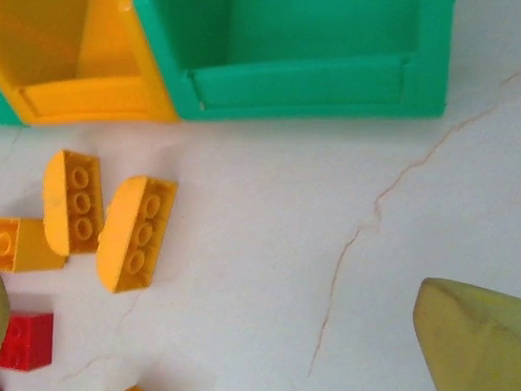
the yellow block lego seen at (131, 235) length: 61 millimetres.
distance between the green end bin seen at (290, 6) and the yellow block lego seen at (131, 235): 151 millimetres.
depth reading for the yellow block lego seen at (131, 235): 217 millimetres.
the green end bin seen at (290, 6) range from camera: 226 millimetres.
